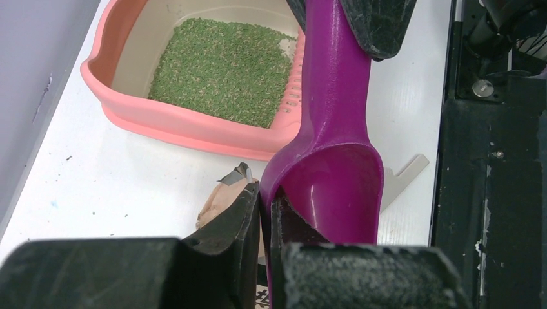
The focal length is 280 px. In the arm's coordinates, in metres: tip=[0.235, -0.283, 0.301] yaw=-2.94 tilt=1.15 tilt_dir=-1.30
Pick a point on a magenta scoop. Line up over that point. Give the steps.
Magenta scoop: pixel (325, 168)
Spot straight below the gripper: (303, 216)
Offset right in the picture ≈ 0.030 m
Offset up in the picture ≈ 0.009 m
Picture right, in the arm's axes = (cos(yaw), sin(yaw)) = (cos(-2.94), sin(-2.94)) = (-0.980, -0.200)
Picture up, in the arm's axes = (-sin(yaw), cos(yaw)) = (0.200, -0.980)
Move = offset right × picture right + offset up × picture up = 0.030 × (-0.980, -0.200) + 0.009 × (0.200, -0.980) = (-0.028, -0.015) m
Target = tip + move = (0.235, -0.283) + (-0.028, -0.015) = (0.207, -0.298) m
Distance to move = √((-0.028)² + (-0.015)²) = 0.032 m
Lined up before the move (within 0.02 m)? 0.032 ≥ 0.02, so no
